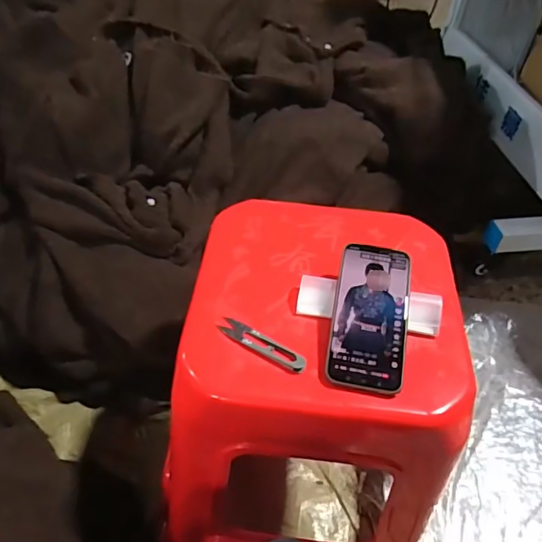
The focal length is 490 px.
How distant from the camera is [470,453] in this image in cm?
95.8

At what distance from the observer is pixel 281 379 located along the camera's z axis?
1.583 feet

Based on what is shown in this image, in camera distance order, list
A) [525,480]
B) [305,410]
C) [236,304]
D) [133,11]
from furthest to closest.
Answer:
[133,11], [525,480], [236,304], [305,410]

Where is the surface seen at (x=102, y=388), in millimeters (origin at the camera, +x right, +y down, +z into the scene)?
(-317, 222, 921)

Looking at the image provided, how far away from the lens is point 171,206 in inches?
35.24

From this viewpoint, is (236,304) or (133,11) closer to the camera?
(236,304)

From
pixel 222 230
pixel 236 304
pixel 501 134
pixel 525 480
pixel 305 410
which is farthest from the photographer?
pixel 501 134

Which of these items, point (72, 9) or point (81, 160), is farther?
point (72, 9)

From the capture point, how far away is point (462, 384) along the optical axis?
19.35 inches

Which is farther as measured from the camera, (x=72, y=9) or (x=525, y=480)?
(x=72, y=9)

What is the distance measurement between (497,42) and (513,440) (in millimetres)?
1305

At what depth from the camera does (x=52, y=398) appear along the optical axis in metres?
0.969

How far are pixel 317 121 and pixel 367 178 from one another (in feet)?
0.667

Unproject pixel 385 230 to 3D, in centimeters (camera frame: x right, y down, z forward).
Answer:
(15.1, -5.3, 64.0)

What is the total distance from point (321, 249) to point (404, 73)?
0.688 meters

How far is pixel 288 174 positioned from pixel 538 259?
2.510 feet

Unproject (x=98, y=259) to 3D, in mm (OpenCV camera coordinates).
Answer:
(-299, -20, 848)

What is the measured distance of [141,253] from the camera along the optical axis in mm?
867

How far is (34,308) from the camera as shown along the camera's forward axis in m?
0.892

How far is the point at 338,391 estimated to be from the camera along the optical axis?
473 mm

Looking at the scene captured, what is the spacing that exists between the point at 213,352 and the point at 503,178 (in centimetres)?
110.7

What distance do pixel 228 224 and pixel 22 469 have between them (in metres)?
0.475

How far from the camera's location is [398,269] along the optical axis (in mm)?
529
